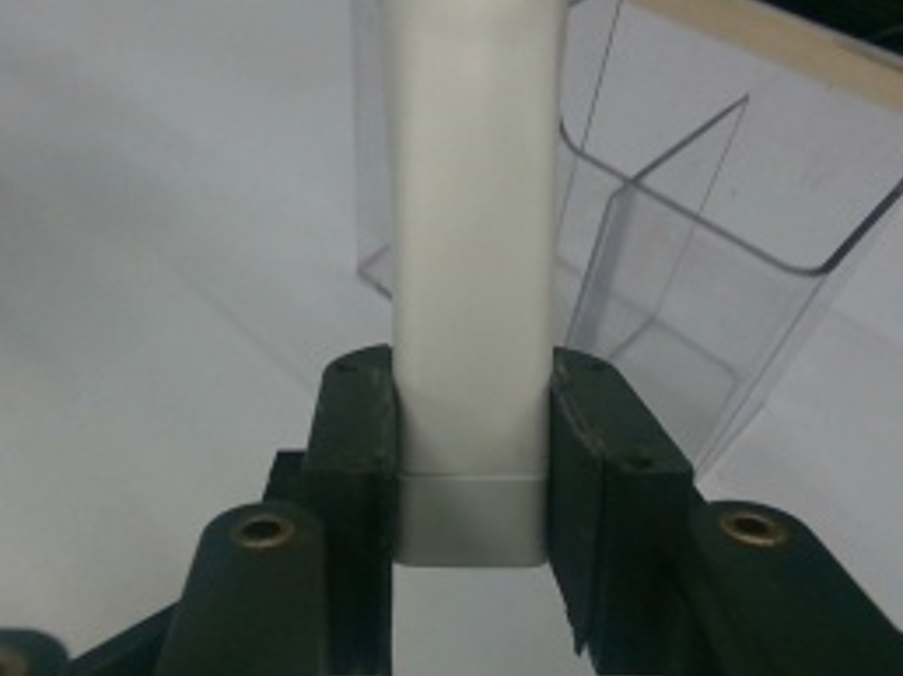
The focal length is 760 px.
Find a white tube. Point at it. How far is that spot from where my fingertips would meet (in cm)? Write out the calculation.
Where the fingertips would meet: at (456, 425), depth ≈ 11.2 cm
White tube: at (474, 1), depth ≈ 7.6 cm
Ahead = object depth − fingertip depth = 7.6 − 11.2 = -3.6 cm
Right of the fingertips ≈ -0.1 cm
Down from the fingertips ≈ -4.5 cm
Distance = √(ahead² + right² + down²) = √((-3.6)² + (-0.1)² + (-4.5)²) = 5.8 cm
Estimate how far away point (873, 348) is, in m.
0.241
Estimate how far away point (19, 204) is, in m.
0.276
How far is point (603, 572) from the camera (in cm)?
6.9
